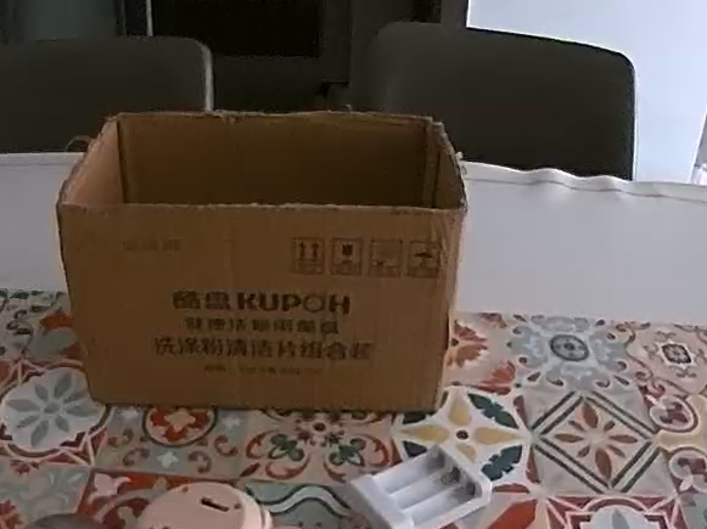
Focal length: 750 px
| object width the cardboard box at (241, 260) | 22.3 centimetres |
| distance camera to the cardboard box at (241, 260) | 40.5 centimetres |
